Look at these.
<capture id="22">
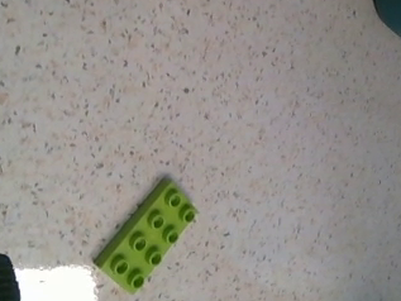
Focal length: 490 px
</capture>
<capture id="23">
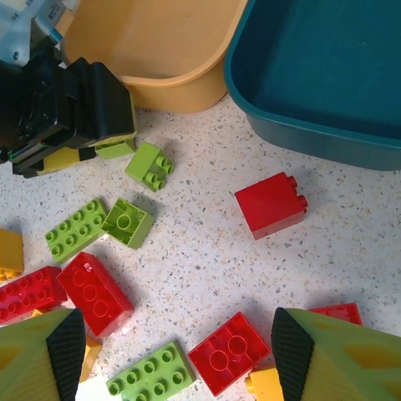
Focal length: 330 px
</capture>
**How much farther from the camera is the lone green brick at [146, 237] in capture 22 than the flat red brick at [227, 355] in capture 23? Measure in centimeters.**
7.2 centimeters.

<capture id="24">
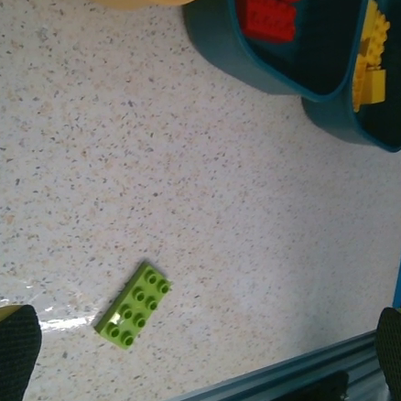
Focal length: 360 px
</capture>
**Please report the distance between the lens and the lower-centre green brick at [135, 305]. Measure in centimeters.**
28.2 centimeters.

